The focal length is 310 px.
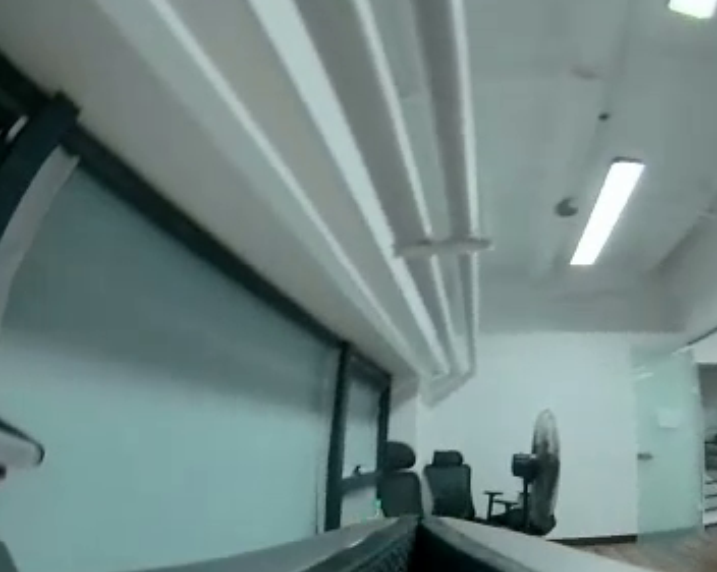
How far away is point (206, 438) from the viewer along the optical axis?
96.7 centimetres

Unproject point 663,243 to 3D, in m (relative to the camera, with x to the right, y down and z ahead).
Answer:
(3.170, -0.676, 2.380)

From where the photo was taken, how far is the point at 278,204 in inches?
35.75

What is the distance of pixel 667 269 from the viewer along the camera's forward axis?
8.899 ft

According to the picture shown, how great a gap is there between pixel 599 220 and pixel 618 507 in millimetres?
2850

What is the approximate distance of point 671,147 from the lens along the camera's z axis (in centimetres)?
159.9

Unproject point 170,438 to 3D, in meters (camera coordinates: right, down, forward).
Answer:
(-0.608, 0.432, 0.844)

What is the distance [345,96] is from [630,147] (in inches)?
90.81

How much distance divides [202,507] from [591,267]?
429.9cm

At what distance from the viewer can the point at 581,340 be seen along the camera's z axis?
2.863 m

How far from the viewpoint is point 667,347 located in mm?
2381

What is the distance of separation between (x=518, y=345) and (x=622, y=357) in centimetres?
124.1

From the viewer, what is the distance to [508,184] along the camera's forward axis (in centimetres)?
238.1

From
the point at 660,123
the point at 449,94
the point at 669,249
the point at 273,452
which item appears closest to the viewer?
the point at 449,94

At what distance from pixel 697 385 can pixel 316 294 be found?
403.1 cm

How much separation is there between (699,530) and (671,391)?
5.290ft

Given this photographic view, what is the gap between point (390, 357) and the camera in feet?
6.793

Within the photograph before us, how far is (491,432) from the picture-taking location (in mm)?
2792

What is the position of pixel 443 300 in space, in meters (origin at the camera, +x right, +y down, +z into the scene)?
(0.478, 0.072, 1.724)

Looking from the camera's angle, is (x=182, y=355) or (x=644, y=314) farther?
(x=644, y=314)

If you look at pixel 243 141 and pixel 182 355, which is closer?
pixel 243 141

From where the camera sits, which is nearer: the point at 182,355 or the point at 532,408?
the point at 182,355

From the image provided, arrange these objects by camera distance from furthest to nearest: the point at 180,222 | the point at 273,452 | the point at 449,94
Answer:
1. the point at 273,452
2. the point at 180,222
3. the point at 449,94
